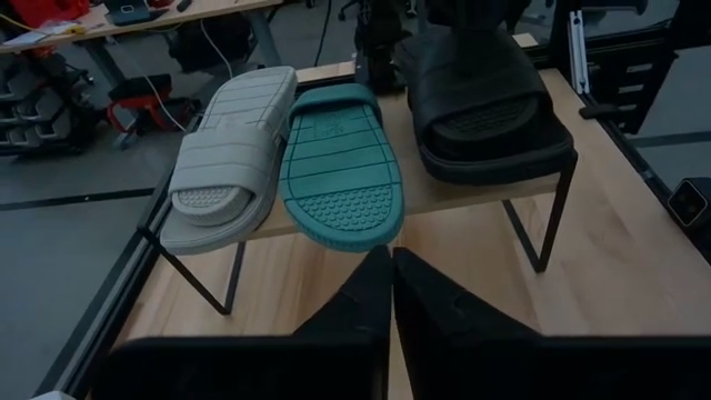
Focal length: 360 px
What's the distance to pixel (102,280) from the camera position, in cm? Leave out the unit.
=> 196.4
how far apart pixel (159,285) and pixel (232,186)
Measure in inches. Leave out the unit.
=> 11.5
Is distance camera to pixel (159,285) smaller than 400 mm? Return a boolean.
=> false
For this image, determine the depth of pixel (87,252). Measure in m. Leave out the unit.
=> 2.149
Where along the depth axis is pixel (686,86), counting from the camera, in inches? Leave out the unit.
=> 84.5
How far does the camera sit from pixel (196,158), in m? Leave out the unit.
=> 0.373
